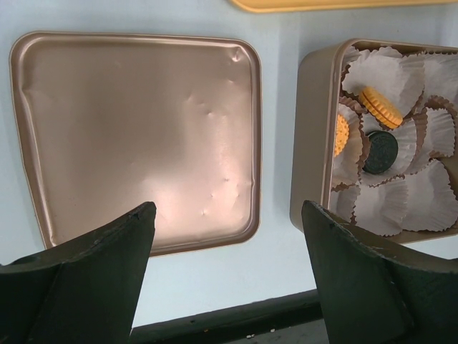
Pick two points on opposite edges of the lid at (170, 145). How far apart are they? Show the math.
Physical size ≈ 19.7 cm
Endpoints: (19, 141), (261, 148)
Apparent size = √((261 - 19)² + (148 - 141)²) = 242 px
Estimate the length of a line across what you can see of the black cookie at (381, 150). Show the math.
Physical size ≈ 4.5 cm
Endpoints: (379, 173), (383, 131)
Apparent size = √((383 - 379)² + (173 - 131)²) = 42 px
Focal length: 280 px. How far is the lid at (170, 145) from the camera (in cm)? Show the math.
Distance from the camera = focal length × physical size / apparent size = 280 × 19.7 / 242 = 22.8 cm
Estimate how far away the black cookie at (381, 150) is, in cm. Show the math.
Distance from the camera = focal length × physical size / apparent size = 280 × 4.5 / 42 = 30.0 cm
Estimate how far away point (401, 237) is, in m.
0.291
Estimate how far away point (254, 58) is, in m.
0.246
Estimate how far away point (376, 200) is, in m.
0.309
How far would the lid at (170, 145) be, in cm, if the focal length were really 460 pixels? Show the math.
Distance from the camera = focal length × physical size / apparent size = 460 × 19.7 / 242 = 37.4 cm
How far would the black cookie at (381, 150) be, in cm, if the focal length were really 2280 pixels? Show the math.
Distance from the camera = focal length × physical size / apparent size = 2280 × 4.5 / 42 = 244.3 cm
